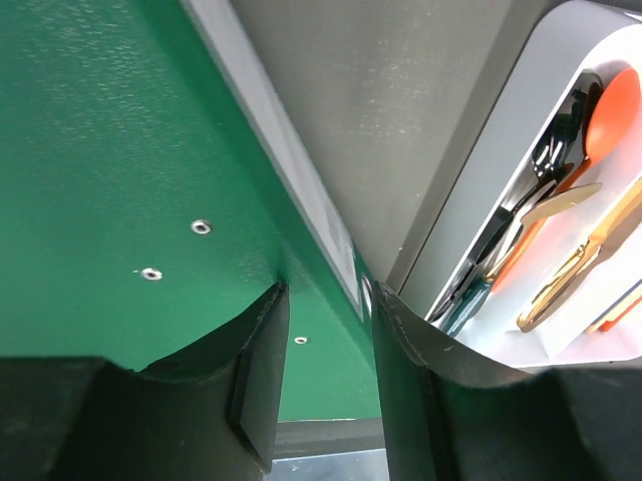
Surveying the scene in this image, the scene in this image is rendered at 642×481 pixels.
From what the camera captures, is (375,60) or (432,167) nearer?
(375,60)

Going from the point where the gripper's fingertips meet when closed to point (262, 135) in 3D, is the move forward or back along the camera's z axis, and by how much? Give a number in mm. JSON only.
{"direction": "back", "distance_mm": 29}

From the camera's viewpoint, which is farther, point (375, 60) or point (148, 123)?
point (375, 60)

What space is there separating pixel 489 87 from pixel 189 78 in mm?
154

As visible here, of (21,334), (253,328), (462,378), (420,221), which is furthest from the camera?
(420,221)

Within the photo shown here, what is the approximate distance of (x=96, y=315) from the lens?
16.2cm

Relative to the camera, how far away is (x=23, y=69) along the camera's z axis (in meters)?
0.09

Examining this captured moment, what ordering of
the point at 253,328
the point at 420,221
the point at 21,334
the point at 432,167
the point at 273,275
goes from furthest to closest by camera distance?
the point at 420,221 → the point at 432,167 → the point at 21,334 → the point at 273,275 → the point at 253,328

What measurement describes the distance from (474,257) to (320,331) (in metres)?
0.10

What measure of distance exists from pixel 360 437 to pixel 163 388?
0.51 meters

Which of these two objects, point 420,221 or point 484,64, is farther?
point 420,221

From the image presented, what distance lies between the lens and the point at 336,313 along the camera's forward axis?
0.564ft

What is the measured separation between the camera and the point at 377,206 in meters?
0.24

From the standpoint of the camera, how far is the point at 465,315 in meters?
0.31

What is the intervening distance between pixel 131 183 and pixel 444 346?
96 mm

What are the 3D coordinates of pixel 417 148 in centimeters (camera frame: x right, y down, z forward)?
(4.9, -5.0, 21.1)

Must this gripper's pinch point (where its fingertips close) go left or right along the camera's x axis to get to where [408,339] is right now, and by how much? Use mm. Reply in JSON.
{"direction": "right", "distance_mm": 18}

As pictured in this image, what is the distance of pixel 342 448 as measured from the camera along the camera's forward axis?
510 millimetres

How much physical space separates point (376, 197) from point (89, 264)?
15.1 cm

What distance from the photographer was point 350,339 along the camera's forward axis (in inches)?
7.39

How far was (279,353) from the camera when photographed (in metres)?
0.12

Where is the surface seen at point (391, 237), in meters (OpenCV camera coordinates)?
(0.043, -0.002, 0.257)

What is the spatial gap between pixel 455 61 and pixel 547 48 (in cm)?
3.8

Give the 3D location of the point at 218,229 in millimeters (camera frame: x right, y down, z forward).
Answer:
(-36, -4, 130)

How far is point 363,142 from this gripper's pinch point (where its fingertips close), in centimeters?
9.0

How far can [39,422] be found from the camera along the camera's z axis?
31 mm

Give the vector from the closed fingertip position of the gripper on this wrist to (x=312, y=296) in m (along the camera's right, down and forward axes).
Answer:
(-0.007, 0.003, 0.012)
